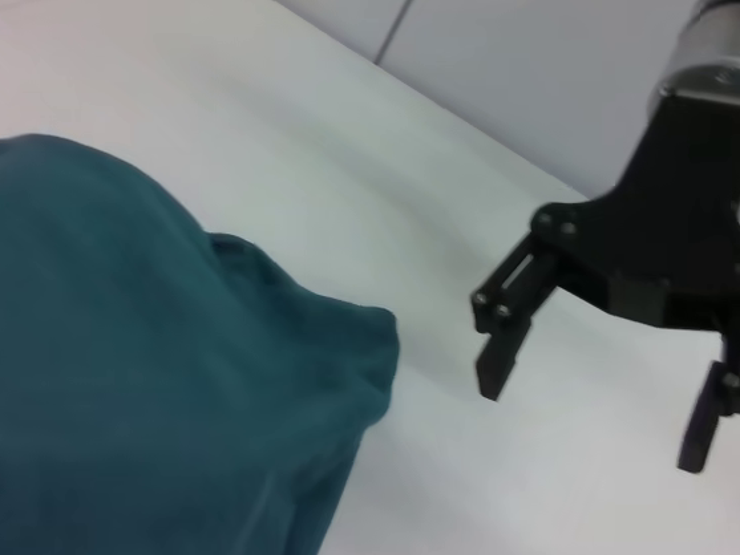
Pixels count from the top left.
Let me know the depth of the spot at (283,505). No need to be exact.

309 mm

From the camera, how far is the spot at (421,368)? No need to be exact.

422 mm

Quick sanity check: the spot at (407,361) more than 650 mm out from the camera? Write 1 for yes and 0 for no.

0

